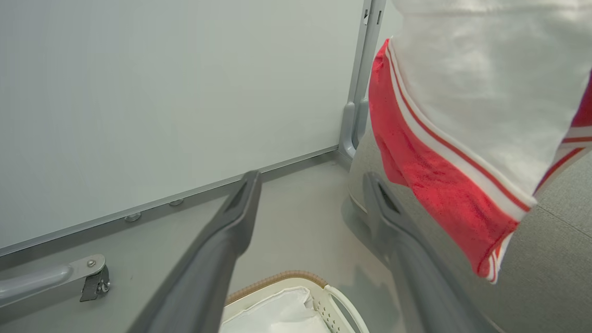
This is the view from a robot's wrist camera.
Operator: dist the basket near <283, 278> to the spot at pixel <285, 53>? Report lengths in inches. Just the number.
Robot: 19.6
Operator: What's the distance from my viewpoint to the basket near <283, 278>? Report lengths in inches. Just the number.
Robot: 16.6
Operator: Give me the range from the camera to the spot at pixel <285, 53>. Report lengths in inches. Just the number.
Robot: 24.0
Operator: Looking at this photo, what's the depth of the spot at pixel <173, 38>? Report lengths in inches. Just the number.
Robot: 18.7
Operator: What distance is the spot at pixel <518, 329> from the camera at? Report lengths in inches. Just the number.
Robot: 14.2
